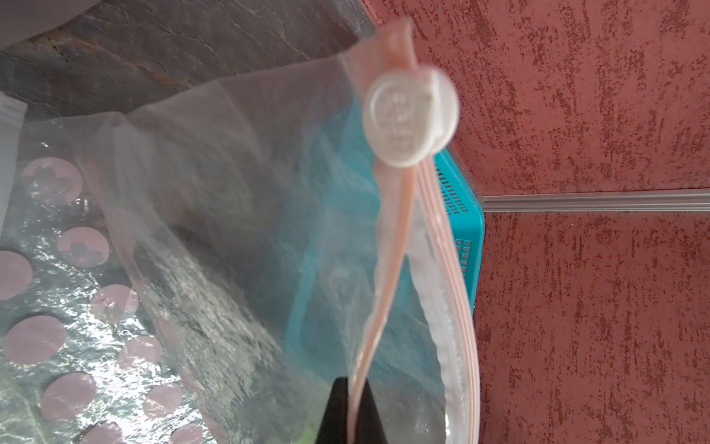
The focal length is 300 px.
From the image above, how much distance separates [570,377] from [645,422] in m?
0.121

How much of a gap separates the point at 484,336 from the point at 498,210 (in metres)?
0.328

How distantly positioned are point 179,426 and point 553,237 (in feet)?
2.753

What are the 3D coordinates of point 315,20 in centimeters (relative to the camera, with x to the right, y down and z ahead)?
(-4.6, -22.0, 34.5)

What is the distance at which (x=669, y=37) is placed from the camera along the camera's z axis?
369 mm

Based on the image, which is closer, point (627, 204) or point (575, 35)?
point (575, 35)

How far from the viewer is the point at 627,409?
1.897ft

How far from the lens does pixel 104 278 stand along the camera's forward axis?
0.198m

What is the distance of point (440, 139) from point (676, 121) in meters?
0.641

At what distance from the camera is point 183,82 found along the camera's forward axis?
0.238 meters

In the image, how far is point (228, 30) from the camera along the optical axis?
26.6cm

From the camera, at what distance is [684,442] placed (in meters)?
0.525

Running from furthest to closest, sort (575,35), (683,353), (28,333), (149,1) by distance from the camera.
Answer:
(683,353)
(575,35)
(149,1)
(28,333)

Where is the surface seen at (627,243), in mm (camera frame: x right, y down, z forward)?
(605, 44, 670)

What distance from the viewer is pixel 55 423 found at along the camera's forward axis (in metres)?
0.184

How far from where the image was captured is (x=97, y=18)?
197 mm

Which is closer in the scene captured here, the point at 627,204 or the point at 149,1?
the point at 149,1

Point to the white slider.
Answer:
(408, 117)
